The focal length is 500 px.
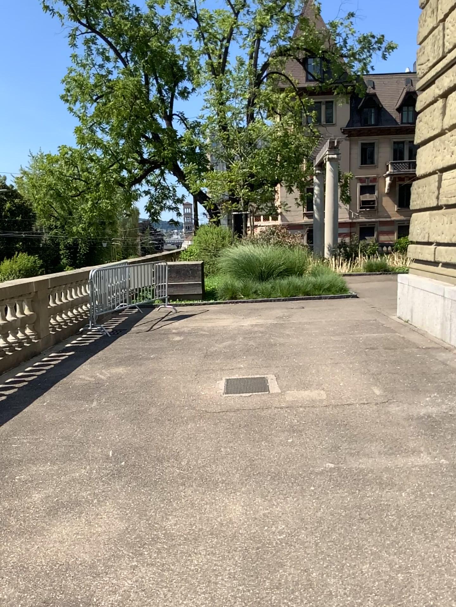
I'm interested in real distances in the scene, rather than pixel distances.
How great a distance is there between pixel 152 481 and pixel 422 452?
178 centimetres

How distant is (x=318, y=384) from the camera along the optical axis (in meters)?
4.95

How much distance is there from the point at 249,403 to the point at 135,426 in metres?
1.07

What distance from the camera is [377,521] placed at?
261cm

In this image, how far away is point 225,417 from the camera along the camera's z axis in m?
4.30

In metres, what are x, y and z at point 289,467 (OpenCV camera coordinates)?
(0.41, 1.11, 3.28)

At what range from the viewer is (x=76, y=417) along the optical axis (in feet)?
14.7

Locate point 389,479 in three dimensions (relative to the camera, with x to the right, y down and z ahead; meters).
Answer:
(0.98, 1.10, 3.04)

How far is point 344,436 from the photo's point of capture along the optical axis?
3.71 m

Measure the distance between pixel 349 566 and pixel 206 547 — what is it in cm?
68

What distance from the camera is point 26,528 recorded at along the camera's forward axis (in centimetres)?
274

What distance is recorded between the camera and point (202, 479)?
3.21 m

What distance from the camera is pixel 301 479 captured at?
3115 millimetres

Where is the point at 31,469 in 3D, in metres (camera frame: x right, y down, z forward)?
(-1.33, 1.18, 3.42)

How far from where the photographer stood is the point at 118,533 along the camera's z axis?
104 inches
